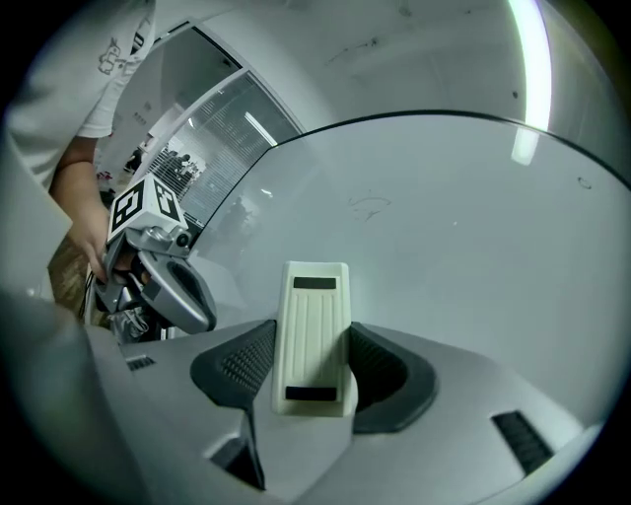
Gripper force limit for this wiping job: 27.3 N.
**Tell me how far into the scene the ribbed eraser located at (314,324) sits, measured from the camera.**
0.107 m

**Give me the depth of the scribble located at (371,205).**
0.165 m

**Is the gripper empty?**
No, it isn't.

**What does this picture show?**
A gripper's two dark jaws hold a pale, ribbed block in front of a whiteboard, while a person at the left holds another device with black-and-white square markers on it.

**Farther one, the surface at (207,196) or the surface at (261,189)?**
the surface at (207,196)

**Could you work out the distance between the ribbed eraser located at (314,324) and the scribble located at (371,205)?**
0.140 m

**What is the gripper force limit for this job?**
The gripper force limit is 27.3 N.

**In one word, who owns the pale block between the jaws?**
Unknown

